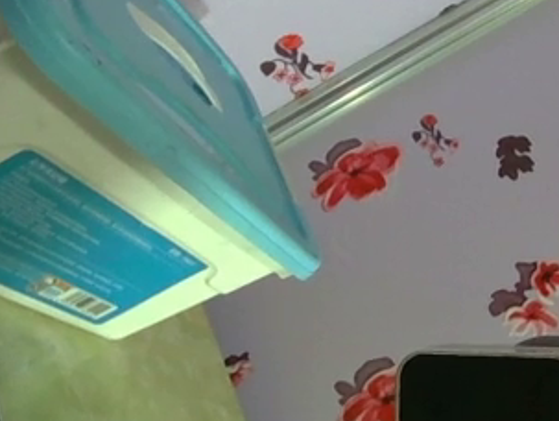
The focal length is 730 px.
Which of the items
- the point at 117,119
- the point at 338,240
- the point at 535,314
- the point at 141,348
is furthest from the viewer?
the point at 338,240

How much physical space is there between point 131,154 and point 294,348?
47.7cm

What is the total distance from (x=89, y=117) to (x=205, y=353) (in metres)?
0.43

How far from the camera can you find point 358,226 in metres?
0.87

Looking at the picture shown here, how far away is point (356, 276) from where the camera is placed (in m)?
0.85

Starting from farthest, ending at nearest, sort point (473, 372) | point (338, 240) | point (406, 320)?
point (338, 240) > point (406, 320) > point (473, 372)

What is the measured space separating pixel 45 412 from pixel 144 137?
214 millimetres

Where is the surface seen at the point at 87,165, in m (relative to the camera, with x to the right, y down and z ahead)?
(-0.105, -0.025, 0.427)

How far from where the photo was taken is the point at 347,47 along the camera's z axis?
0.88 meters

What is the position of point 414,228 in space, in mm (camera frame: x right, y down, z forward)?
(158, 21, 840)

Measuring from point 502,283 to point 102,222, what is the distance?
0.47 metres

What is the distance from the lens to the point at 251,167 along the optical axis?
553mm

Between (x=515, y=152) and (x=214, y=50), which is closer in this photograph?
(x=214, y=50)

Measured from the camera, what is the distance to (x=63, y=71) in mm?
353

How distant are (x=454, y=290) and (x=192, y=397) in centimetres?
30.6

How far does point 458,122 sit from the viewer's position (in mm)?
862

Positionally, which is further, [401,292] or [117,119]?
[401,292]

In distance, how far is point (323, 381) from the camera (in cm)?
81.8

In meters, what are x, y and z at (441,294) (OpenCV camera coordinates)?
(0.183, 0.095, 0.799)

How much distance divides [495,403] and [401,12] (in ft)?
2.52

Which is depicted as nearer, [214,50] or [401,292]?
[214,50]

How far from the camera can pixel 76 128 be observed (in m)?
0.40

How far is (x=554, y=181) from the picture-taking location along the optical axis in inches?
31.13
